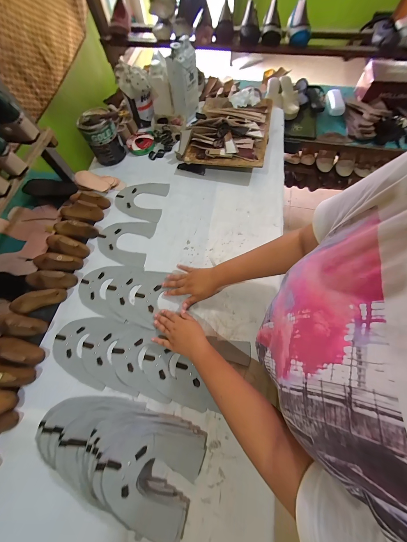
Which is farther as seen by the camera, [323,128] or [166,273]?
[323,128]

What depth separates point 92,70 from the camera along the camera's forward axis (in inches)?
50.44

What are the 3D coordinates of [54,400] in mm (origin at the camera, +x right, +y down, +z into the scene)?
(-331, 288, 431)

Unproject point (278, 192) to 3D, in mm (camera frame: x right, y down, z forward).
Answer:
(246, -260, 639)

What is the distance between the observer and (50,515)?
0.38 metres

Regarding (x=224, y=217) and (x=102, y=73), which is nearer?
(x=224, y=217)

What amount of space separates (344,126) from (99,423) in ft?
4.79

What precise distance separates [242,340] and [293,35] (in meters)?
1.12

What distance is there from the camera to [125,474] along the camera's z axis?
0.35m

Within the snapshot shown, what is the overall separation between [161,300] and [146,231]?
8.77 inches

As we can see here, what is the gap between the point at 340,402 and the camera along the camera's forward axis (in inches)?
5.90

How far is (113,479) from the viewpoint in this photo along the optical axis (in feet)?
1.11

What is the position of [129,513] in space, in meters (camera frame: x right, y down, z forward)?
(-0.129, 0.424, 0.340)

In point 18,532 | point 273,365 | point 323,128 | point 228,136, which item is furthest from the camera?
point 323,128

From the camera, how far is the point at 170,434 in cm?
38.3

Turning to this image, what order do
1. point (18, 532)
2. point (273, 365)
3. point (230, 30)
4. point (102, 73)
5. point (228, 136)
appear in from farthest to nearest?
point (102, 73) > point (230, 30) > point (228, 136) > point (18, 532) > point (273, 365)

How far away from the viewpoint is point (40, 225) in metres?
0.78

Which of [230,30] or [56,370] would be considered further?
[230,30]

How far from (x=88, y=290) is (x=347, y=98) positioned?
1496 mm

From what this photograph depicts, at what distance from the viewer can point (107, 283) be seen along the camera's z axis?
0.53m

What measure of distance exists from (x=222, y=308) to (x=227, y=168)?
1.567 feet

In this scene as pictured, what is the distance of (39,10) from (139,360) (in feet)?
5.03

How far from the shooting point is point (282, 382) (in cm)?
20.9
